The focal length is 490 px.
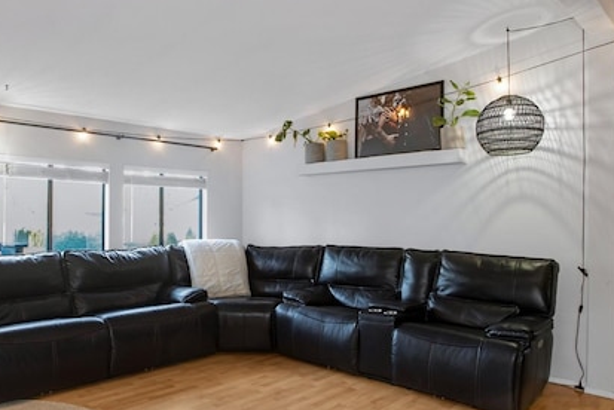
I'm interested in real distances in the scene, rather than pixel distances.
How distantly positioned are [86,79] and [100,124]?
1197mm

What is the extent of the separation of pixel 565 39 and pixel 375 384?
3.00 metres

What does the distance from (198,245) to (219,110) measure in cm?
143

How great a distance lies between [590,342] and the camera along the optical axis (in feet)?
12.7

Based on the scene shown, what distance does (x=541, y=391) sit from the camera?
3.80 meters

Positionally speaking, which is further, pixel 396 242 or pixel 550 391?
pixel 396 242

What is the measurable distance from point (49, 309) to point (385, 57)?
3517 millimetres

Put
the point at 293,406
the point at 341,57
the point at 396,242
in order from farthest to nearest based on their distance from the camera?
the point at 396,242 → the point at 341,57 → the point at 293,406

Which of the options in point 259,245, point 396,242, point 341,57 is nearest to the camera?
point 341,57

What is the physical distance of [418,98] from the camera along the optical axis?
15.4ft

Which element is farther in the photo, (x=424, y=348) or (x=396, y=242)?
(x=396, y=242)

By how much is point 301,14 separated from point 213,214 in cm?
326

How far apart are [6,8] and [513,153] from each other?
11.1 feet

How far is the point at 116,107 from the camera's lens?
4.50 m

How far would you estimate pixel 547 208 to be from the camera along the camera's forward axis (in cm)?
411

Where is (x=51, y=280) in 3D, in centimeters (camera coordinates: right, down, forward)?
(-218, 64, 398)

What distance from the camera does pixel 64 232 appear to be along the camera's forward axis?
4.68 m

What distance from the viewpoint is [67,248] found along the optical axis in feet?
15.5

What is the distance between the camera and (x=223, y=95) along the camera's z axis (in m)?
4.57

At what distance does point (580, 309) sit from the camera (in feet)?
13.0

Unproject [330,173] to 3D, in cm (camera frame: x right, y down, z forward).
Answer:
(23, -34, 528)

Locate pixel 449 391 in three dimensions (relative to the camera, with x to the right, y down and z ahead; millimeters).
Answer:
(935, 1248, 3548)

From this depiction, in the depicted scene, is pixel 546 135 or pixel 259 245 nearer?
pixel 546 135
